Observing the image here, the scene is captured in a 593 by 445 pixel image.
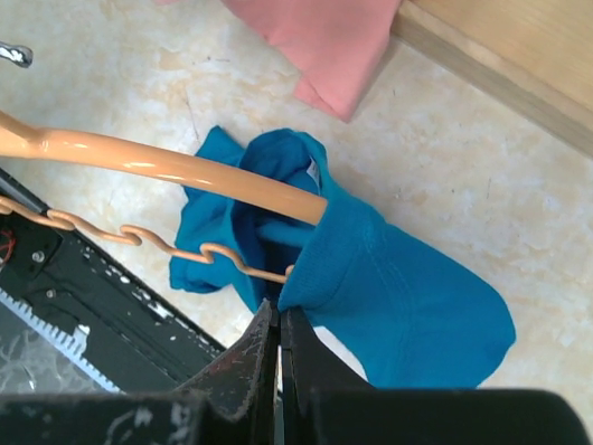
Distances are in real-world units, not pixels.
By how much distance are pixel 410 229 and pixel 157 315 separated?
322mm

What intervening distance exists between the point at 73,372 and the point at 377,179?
44.6cm

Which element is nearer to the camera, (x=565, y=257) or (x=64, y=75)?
(x=565, y=257)

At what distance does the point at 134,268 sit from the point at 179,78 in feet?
0.801

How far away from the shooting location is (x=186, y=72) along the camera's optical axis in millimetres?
551

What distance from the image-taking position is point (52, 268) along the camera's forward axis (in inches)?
21.79

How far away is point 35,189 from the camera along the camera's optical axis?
56.9cm

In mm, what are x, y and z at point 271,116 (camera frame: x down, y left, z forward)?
(-127, 30, 534)

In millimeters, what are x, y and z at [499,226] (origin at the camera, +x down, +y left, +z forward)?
(5, -228, 492)

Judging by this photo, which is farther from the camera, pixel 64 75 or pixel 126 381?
pixel 64 75

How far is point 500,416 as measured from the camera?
0.033 m

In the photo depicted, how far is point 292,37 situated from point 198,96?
0.441 feet

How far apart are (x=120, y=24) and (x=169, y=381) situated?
0.457 meters

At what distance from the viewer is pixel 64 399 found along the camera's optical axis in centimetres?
3.3

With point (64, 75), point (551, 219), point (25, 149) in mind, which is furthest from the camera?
point (64, 75)

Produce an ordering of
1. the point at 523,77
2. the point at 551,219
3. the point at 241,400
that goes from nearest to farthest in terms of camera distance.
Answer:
the point at 241,400 < the point at 523,77 < the point at 551,219

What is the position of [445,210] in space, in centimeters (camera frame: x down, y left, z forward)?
(-1.3, -17.0, 50.0)

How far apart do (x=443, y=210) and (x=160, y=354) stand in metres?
0.380

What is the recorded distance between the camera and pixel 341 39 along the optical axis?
48.8 cm

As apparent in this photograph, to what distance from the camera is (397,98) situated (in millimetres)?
515

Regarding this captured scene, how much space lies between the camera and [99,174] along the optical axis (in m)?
0.558

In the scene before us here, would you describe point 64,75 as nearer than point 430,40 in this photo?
No

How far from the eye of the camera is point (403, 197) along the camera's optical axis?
50.8cm
